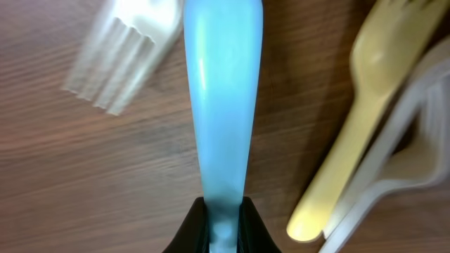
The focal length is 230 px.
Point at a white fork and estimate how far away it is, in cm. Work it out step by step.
Position in the image: (136, 29)
Endpoints: (92, 28), (158, 63)
Size in the image = √((158 - 92)² + (63 - 28)²) = 75 px
Physical size ≈ 3.1 cm
Depth = focal length × physical size / size in the image = 230 × 3.1 / 75 = 9.5 cm
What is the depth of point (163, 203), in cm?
14.7
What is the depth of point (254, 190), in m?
0.138
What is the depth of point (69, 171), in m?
0.138
